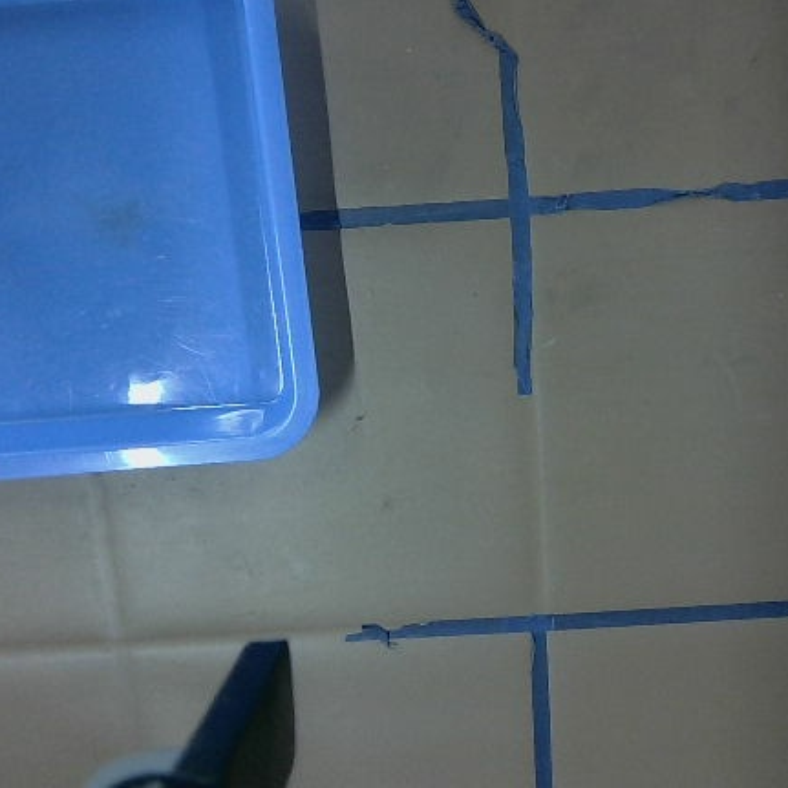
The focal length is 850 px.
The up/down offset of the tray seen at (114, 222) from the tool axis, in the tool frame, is 9.8 centimeters up.
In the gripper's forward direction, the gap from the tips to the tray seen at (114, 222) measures 29.9 centimeters.
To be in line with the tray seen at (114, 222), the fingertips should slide 20.9 centimeters left.
